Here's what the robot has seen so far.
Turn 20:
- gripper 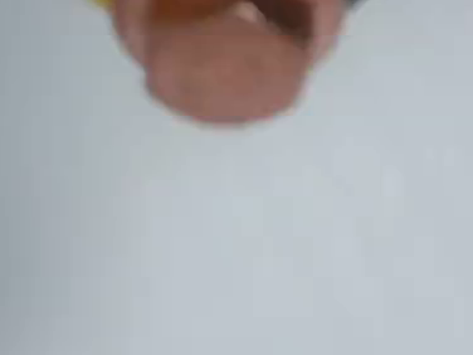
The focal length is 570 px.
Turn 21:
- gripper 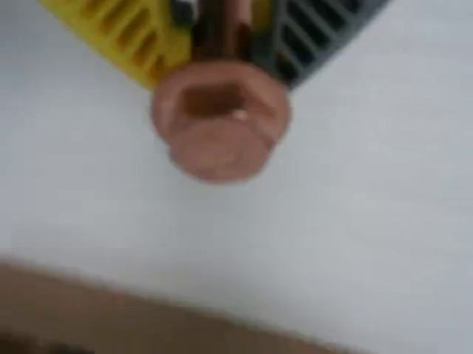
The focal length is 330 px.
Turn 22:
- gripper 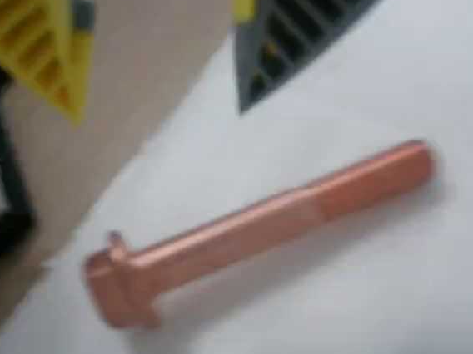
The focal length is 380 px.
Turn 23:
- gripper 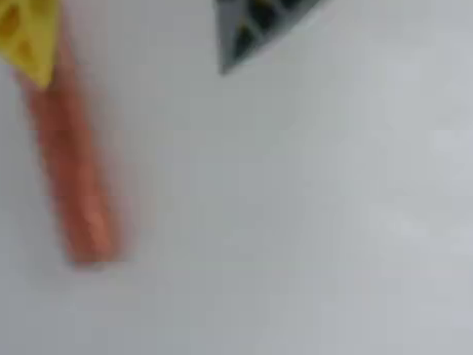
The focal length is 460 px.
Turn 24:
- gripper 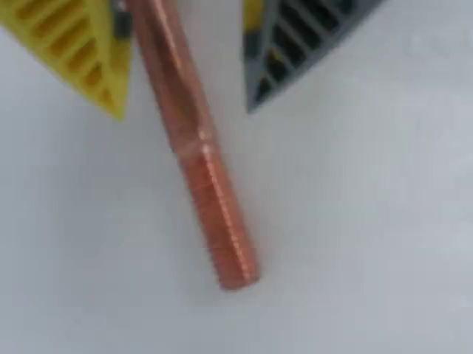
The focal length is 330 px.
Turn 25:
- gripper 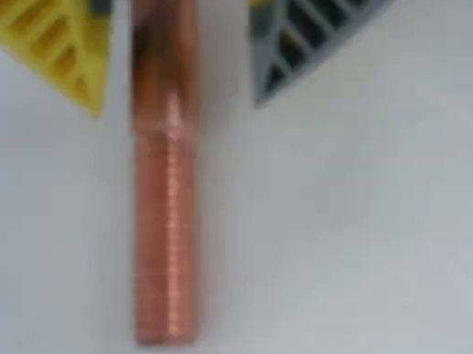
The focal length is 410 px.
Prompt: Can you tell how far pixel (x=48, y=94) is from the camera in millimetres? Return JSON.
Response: {"result_mm": 139}

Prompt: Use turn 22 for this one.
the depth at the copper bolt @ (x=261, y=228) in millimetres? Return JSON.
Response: {"result_mm": 179}

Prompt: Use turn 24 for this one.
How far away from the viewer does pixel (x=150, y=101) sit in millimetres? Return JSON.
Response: {"result_mm": 172}

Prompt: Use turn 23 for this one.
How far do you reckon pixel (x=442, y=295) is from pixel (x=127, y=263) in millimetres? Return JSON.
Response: {"result_mm": 119}

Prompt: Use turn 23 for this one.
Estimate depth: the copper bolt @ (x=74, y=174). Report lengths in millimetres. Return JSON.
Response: {"result_mm": 165}

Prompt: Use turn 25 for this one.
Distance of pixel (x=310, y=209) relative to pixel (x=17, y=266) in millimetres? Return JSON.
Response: {"result_mm": 98}

